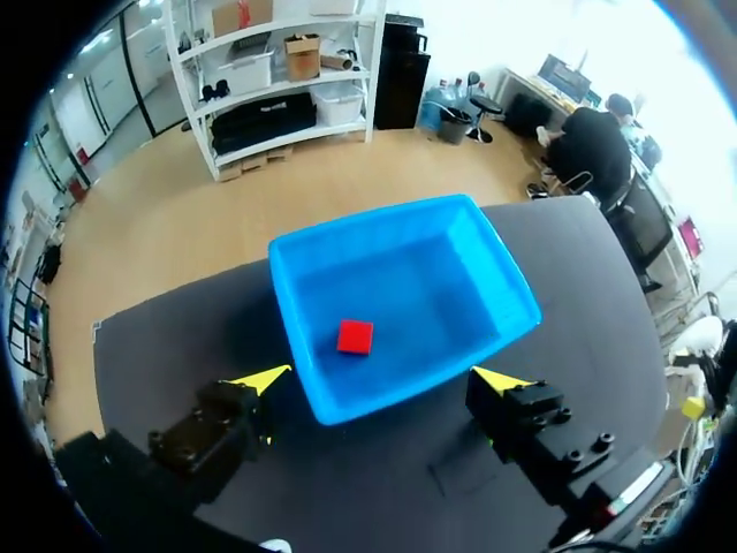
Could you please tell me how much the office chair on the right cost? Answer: Sorry, the photo can't show its price.
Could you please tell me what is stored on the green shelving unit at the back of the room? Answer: The shelving unit is white; it holds boxes and bins.
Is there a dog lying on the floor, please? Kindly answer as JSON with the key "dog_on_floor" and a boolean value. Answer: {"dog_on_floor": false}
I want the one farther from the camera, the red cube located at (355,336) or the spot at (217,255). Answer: The spot at (217,255), by depth.
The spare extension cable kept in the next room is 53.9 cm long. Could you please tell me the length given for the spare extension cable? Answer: 53.9 cm
